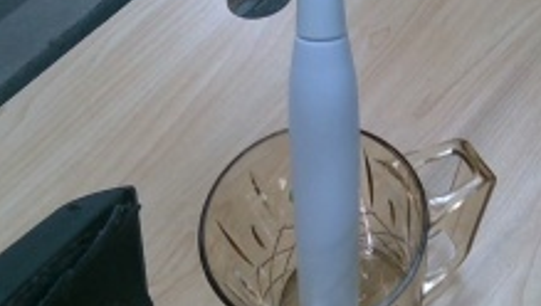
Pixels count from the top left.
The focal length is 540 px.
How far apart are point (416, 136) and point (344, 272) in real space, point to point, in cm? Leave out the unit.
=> 12.8
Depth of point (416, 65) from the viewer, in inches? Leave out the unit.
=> 12.9
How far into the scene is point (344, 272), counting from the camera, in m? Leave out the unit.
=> 0.200
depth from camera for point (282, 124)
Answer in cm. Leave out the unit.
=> 32.7
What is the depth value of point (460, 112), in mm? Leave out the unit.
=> 303
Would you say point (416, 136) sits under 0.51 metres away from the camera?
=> Yes.
